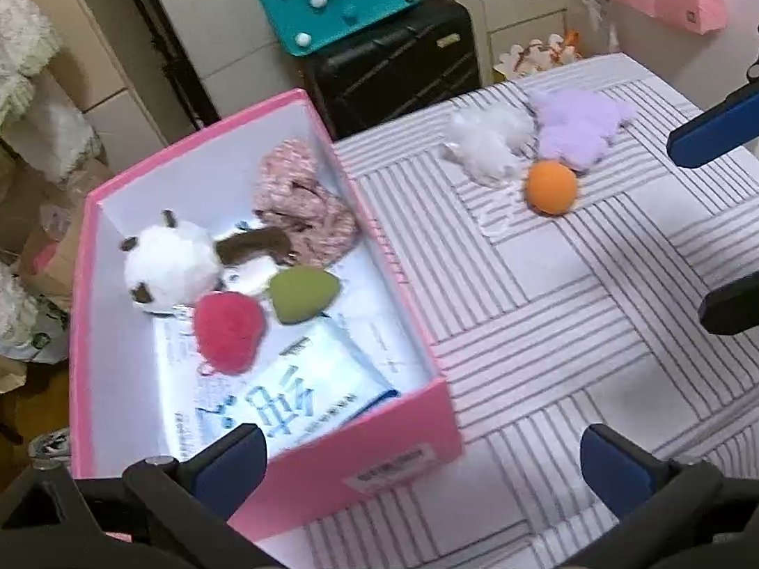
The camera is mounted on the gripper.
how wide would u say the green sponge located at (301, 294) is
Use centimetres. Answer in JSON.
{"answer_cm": 5.2}
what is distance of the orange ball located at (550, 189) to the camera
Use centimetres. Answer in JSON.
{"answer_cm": 38.6}
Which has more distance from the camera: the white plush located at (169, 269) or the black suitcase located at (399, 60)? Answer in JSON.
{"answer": "black suitcase"}
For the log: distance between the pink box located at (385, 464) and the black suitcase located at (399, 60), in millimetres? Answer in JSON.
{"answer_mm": 874}
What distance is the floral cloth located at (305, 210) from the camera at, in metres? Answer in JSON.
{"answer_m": 0.379}
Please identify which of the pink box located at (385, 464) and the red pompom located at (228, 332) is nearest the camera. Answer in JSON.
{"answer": "pink box"}
